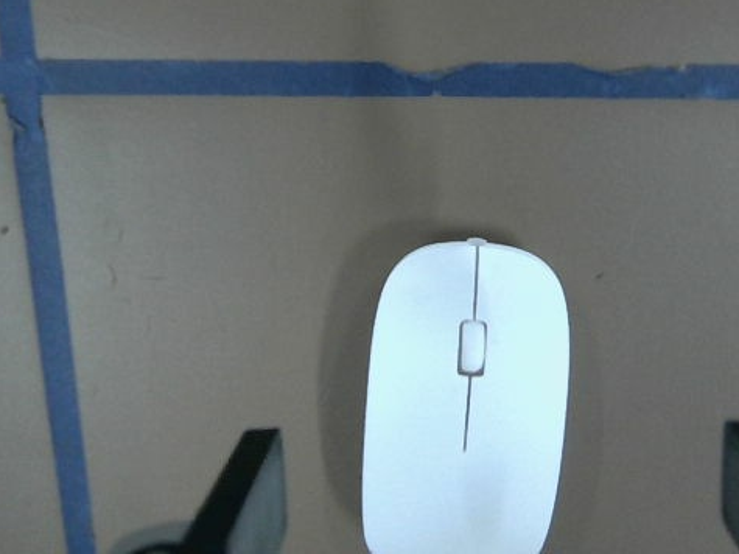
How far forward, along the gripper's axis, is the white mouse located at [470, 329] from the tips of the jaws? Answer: 3.8 centimetres or so.
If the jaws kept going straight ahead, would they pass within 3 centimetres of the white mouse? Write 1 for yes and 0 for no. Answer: 1
